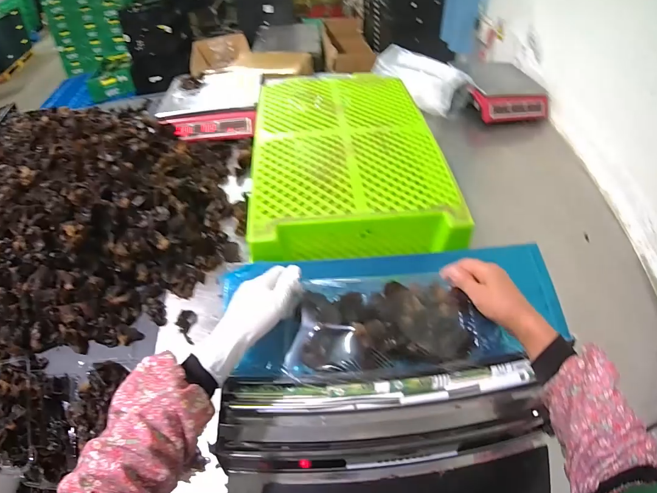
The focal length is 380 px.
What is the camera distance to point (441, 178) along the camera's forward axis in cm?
65.8

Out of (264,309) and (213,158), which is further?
(213,158)

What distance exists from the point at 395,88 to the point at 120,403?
0.87 meters

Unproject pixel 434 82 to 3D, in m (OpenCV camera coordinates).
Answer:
(0.323, -0.476, 0.999)

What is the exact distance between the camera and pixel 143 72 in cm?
254.0

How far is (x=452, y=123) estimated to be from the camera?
1111 millimetres

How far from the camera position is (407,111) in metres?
0.79

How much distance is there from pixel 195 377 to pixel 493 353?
14.06 inches

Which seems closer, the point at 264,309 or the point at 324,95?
the point at 264,309

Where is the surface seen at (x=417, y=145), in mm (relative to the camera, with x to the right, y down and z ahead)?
(180, -198, 714)

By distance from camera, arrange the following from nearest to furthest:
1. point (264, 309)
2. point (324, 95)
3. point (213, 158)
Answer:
point (264, 309) → point (324, 95) → point (213, 158)

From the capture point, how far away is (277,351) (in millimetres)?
429

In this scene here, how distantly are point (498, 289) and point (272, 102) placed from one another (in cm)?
65.5

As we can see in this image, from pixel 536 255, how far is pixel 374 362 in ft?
1.07

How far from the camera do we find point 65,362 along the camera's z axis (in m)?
0.58

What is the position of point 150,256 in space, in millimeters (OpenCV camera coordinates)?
(-356, 23, 693)

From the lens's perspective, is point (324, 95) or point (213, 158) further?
point (213, 158)

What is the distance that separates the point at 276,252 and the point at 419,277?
0.23 meters

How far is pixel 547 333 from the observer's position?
14.57 inches

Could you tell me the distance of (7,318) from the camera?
0.57 meters

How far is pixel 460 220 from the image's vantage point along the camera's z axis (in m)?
0.59

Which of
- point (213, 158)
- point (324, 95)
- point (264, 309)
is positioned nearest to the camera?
point (264, 309)

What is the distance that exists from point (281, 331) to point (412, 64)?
0.95m
